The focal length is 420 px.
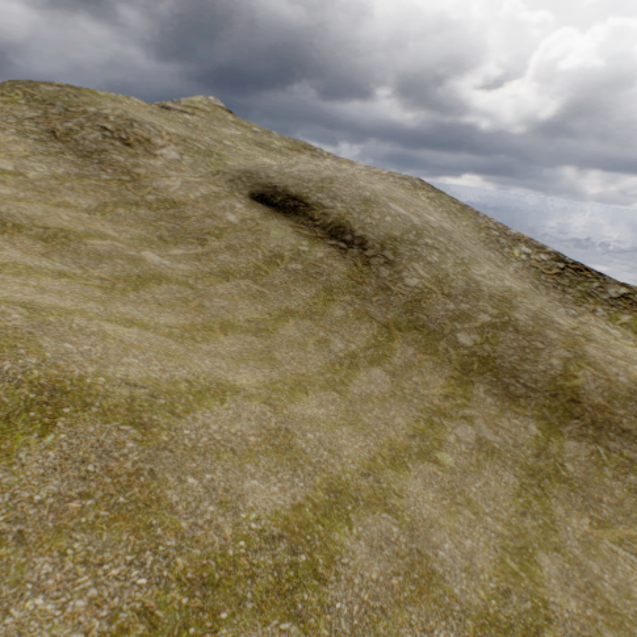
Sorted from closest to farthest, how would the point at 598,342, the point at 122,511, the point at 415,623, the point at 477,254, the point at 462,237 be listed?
the point at 122,511 < the point at 415,623 < the point at 598,342 < the point at 477,254 < the point at 462,237

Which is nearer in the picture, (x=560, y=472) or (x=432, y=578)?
(x=432, y=578)

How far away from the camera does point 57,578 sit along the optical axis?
169 inches

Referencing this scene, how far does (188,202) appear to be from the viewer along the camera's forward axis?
68.2ft

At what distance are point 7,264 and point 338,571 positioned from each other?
32.8 feet

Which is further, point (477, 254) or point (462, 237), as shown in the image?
point (462, 237)

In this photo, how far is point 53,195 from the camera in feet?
55.2

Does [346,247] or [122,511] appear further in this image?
[346,247]

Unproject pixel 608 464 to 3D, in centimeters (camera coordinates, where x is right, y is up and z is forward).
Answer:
(890, -441, 1299)

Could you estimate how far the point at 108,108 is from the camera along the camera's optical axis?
2756cm

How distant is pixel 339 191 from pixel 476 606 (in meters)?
21.2

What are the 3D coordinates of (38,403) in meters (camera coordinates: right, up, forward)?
(-3.64, -1.09, 5.63)

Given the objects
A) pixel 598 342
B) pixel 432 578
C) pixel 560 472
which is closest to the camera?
pixel 432 578

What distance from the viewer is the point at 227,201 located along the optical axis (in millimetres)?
22156

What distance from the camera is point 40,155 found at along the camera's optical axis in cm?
1987

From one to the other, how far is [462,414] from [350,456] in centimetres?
582

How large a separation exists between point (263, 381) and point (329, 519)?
14.1ft

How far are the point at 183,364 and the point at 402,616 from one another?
19.1 ft

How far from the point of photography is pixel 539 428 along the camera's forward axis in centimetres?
1370

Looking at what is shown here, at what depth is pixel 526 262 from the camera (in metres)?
35.3

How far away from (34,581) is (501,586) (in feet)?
23.9

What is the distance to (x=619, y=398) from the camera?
590 inches

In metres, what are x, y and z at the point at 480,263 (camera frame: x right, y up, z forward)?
(9.65, 3.36, 24.68)
